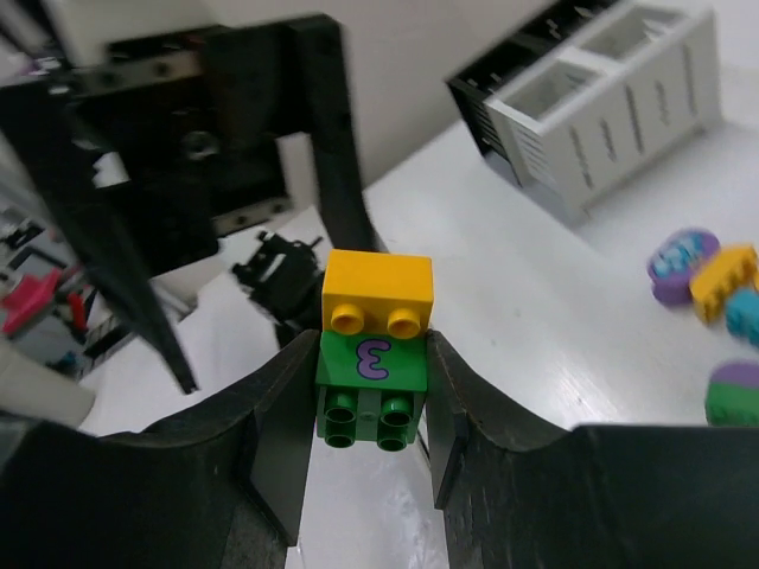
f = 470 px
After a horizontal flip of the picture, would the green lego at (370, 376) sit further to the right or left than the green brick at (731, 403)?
Right.

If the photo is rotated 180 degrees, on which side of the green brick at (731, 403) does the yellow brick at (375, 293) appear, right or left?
Right.

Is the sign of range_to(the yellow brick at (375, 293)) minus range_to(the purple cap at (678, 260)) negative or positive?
Negative.

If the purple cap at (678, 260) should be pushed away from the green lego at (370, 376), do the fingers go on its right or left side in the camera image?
Left.

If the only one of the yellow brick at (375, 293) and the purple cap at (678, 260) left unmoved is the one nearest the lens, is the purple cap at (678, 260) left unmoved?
No.

